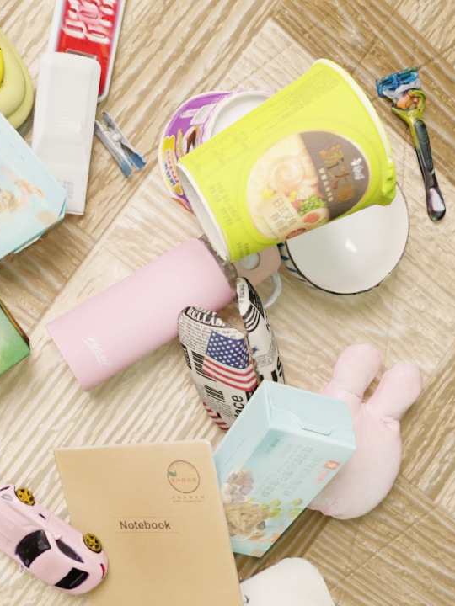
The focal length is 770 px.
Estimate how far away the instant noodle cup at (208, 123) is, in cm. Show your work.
Endpoints: (262, 90), (183, 207)
True span ~ 11.5 cm
Apparent span = sqrt((262 - 183)**2 + (207 - 90)**2) = 141 px
Depth = focal length * true span / apparent span = 770 * 11.5 / 141 = 62.8 cm
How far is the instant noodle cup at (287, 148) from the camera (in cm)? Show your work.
Endpoints: (194, 214), (377, 114)
True span ~ 14.5 cm
Apparent span = sqrt((377 - 194)**2 + (214 - 114)**2) = 209 px
Depth = focal length * true span / apparent span = 770 * 14.5 / 209 = 53.4 cm
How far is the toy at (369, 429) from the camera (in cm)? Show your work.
Endpoints: (374, 347), (325, 515)
True span ~ 15.8 cm
Apparent span = sqrt((374 - 325)**2 + (515 - 347)**2) = 175 px
Depth = focal length * true span / apparent span = 770 * 15.8 / 175 = 69.5 cm
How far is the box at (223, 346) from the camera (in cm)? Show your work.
Endpoints: (185, 307), (229, 428)
True span ~ 10.6 cm
Apparent span = sqrt((229 - 185)**2 + (428 - 307)**2) = 129 px
Depth = focal length * true span / apparent span = 770 * 10.6 / 129 = 63.3 cm
